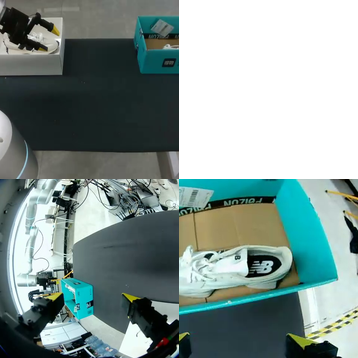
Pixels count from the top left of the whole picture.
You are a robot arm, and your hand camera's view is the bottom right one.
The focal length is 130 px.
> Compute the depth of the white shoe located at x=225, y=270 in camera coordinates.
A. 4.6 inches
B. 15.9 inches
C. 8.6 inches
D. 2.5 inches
C
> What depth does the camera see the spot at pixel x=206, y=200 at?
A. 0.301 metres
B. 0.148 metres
A
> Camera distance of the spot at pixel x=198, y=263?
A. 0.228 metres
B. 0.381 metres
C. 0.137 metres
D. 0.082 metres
A
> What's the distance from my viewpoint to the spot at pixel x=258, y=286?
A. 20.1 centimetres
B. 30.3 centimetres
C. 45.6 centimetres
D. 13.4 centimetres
B
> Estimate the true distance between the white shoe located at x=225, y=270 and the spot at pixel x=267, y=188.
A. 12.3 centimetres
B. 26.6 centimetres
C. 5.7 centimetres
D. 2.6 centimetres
B
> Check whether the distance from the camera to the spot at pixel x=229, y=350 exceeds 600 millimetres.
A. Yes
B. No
B
